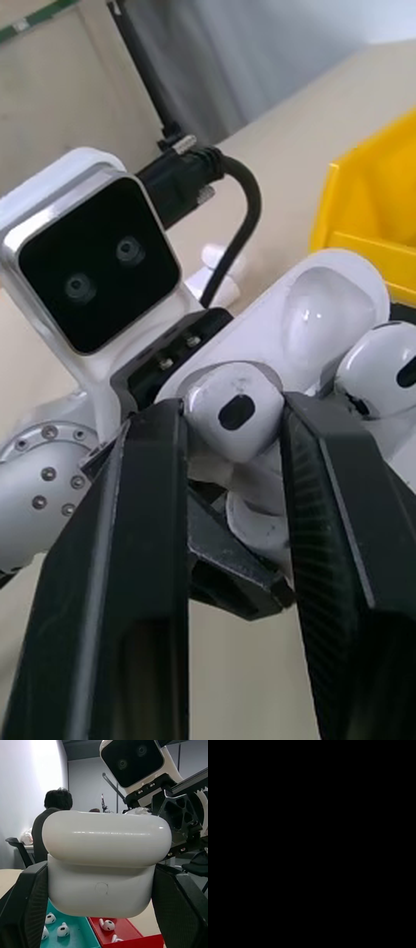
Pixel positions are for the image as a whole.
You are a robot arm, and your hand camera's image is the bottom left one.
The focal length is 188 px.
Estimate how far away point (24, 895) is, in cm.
6.6
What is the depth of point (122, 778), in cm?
15.4
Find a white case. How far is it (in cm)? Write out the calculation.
Position in the image: (100, 866)
Edges: (47, 861), (154, 867)
Apparent size = sqrt((154 - 47)**2 + (867 - 861)**2) = 107 px
True size ~ 5.0 cm
Distance from the camera = focal length * true size / apparent size = 188 * 5.0 / 107 = 8.8 cm
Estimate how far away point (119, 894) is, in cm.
8.5
